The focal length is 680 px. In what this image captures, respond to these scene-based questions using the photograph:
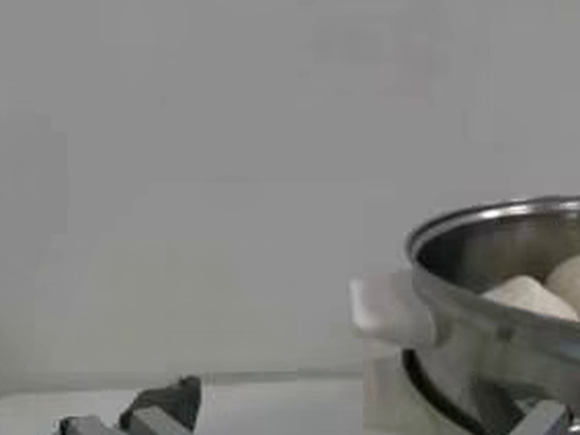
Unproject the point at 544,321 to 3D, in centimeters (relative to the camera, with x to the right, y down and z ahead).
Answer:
(11.0, 4.5, 28.7)

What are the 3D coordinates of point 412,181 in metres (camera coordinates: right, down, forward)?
(0.125, -0.036, 0.682)

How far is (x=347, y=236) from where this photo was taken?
696mm

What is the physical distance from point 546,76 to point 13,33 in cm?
51.8

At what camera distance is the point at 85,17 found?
2.115ft

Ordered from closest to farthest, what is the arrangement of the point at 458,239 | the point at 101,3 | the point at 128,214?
the point at 458,239 < the point at 101,3 < the point at 128,214

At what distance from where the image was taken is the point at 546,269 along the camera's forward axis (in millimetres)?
498

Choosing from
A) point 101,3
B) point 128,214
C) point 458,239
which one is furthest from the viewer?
point 128,214

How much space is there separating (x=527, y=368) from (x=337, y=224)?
1.328 feet

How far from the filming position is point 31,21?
64.6 cm

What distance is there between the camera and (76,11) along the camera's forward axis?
25.35 inches

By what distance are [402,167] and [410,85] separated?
0.081m

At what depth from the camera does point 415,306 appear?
14.40 inches

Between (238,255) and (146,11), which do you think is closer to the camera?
(146,11)

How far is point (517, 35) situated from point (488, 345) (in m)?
0.430

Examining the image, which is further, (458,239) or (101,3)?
(101,3)

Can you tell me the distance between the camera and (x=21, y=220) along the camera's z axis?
2.265 feet

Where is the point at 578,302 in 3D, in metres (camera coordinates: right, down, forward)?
(0.194, 0.057, 0.446)

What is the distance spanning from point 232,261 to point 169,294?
76 mm

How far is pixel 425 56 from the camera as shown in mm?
654

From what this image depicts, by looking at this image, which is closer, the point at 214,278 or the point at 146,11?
the point at 146,11

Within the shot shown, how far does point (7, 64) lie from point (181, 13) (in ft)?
0.578

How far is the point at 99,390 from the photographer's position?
28.21 inches
